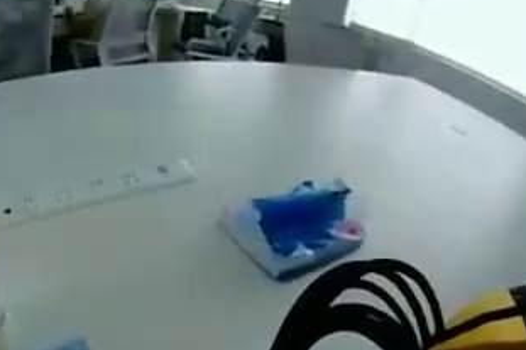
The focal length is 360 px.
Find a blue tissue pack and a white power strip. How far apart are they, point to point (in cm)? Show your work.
Blue tissue pack: at (296, 232), depth ≈ 36.2 cm
White power strip: at (63, 198), depth ≈ 35.1 cm
Difference across the image ≈ 26.9 cm
Depth difference = 36.2 − 35.1 = 1.1 cm
Straight-line distance = √(difference across the image² + depth difference²) = √(26.9² + 1.1²) = 26.9 cm
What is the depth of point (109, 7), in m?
1.846
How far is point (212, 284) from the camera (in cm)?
30.0
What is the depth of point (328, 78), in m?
0.921
